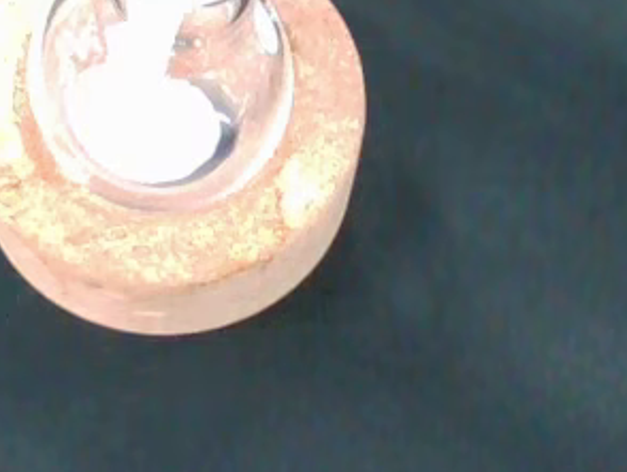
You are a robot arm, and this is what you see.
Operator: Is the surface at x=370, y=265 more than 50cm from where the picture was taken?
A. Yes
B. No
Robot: B
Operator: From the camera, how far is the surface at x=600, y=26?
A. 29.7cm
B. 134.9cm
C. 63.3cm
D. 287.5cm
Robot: A
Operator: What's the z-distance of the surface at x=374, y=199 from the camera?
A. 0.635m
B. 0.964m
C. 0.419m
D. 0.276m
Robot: D
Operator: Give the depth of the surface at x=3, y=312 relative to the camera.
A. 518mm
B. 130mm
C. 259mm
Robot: C
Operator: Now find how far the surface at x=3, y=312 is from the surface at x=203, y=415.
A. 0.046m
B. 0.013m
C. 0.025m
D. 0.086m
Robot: A
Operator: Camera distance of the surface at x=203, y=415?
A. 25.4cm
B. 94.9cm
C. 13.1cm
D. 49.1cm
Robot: A
